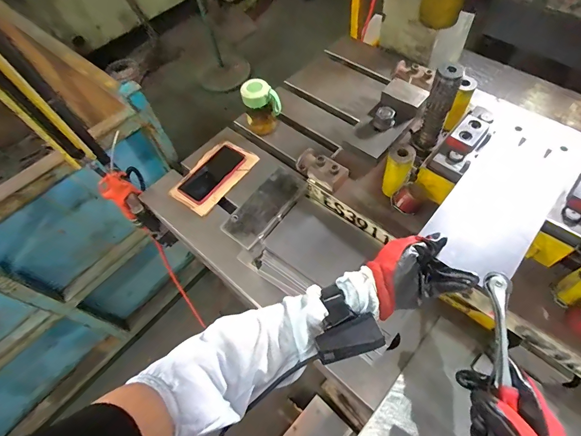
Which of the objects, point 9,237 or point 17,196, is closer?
point 17,196

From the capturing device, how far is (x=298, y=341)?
0.36m

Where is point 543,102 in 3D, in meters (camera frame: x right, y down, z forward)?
(0.861, -0.392, 1.093)

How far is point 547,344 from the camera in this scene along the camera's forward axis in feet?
1.48

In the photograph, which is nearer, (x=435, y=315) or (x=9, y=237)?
(x=435, y=315)

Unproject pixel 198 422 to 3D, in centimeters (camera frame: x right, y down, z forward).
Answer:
(-8.0, 18.0, 30.2)

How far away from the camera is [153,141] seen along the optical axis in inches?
43.02

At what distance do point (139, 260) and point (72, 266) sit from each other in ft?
0.88

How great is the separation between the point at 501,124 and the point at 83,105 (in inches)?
51.59

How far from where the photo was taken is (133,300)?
1.50m

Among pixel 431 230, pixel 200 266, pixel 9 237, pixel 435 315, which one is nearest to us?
pixel 431 230

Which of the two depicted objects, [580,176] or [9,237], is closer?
[580,176]

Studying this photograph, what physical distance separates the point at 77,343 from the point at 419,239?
1.47 m

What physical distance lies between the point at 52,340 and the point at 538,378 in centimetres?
150.7

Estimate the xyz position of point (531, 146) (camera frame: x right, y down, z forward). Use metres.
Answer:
(0.376, -0.112, 0.503)

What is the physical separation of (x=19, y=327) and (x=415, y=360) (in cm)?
120.6

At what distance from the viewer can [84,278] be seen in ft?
3.94

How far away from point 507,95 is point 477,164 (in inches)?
33.71

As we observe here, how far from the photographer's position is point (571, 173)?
468mm

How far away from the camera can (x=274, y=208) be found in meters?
0.60

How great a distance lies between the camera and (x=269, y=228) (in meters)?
0.59

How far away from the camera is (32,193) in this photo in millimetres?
892

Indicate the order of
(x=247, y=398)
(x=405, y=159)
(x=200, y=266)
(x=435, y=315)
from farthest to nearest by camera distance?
(x=200, y=266) > (x=435, y=315) > (x=405, y=159) > (x=247, y=398)
